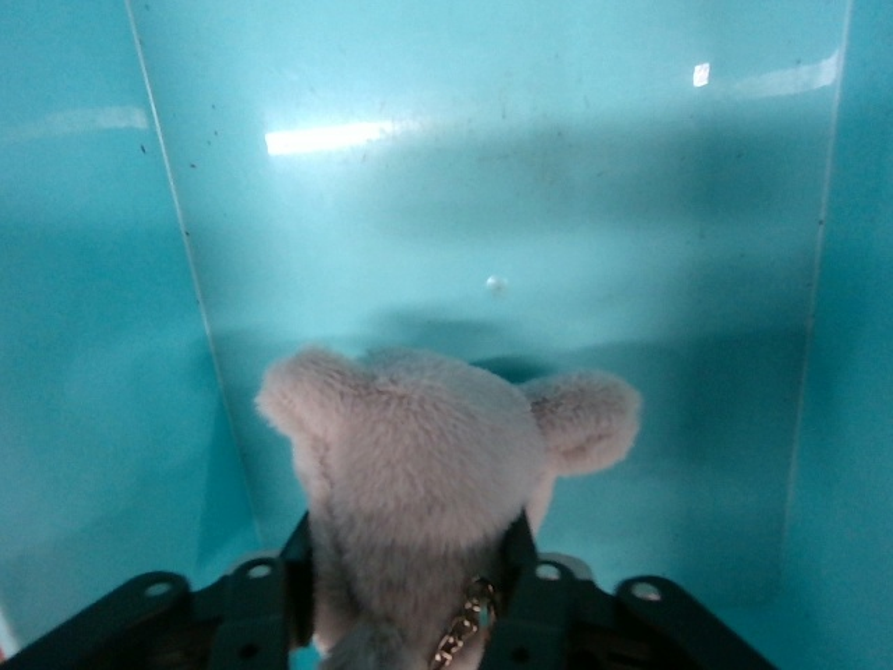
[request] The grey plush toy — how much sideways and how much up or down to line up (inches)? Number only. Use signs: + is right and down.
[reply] (0.1, -1.2)
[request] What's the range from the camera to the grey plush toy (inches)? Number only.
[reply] 5.4
